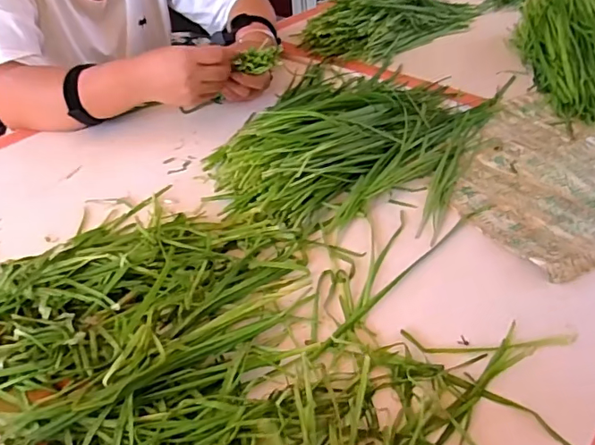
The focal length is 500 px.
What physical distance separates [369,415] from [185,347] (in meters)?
0.150

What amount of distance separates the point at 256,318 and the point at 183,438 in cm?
11.9

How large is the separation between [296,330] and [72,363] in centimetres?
17.8

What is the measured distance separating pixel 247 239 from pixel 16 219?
269mm

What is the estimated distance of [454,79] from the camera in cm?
74.5

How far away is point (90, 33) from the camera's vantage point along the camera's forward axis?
2.789 ft

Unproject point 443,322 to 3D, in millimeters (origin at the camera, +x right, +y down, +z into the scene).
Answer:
(123, 84, 420)

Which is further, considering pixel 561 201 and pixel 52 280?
pixel 561 201

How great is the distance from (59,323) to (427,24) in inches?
30.12

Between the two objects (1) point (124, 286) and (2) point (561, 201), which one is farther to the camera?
(2) point (561, 201)

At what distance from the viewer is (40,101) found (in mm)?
683

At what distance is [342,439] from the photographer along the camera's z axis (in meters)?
0.340

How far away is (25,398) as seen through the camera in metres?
0.374

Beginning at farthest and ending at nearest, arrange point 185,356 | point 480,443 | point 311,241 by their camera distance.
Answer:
1. point 311,241
2. point 185,356
3. point 480,443

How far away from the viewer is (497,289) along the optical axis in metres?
0.433

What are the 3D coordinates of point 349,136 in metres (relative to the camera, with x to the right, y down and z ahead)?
(0.057, -0.095, 0.549)

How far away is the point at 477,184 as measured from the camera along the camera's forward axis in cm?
55.2

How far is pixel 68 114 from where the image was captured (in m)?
0.655

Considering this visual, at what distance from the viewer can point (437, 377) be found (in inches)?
14.94

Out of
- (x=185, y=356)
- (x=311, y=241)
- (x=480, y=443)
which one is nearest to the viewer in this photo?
(x=480, y=443)

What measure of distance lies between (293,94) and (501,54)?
348mm

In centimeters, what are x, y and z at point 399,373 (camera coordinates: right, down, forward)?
(7.9, 11.7, 38.4)
